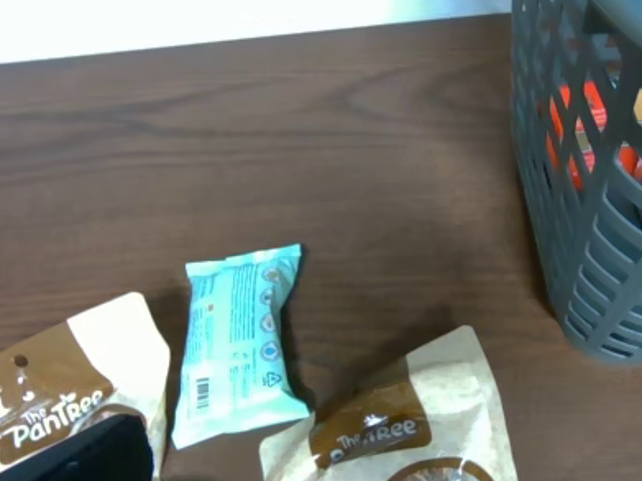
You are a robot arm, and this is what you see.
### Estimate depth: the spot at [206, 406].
The spot at [206, 406] sits about 0.339 m away.

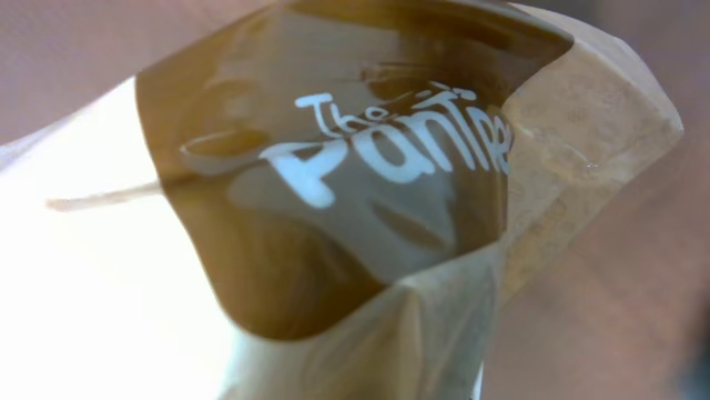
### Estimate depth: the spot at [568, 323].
The spot at [568, 323] sits about 0.191 m away.

